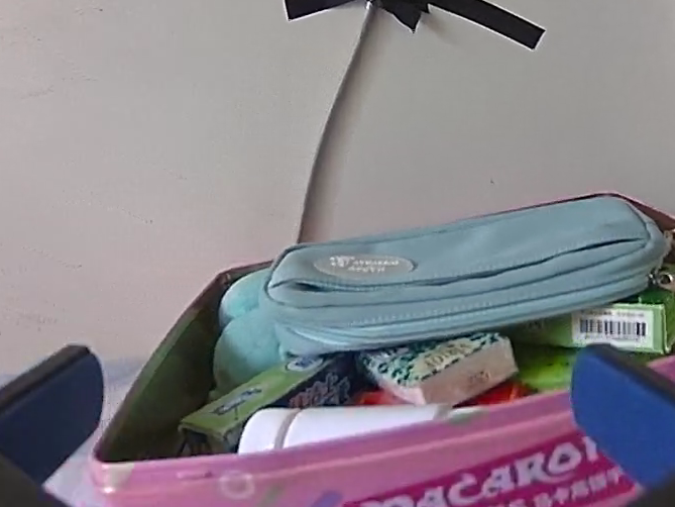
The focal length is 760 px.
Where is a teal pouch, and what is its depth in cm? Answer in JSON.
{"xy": [504, 269], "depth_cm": 39.4}
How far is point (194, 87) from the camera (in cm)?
58.7
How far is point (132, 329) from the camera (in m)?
0.62
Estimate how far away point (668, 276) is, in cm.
37.6
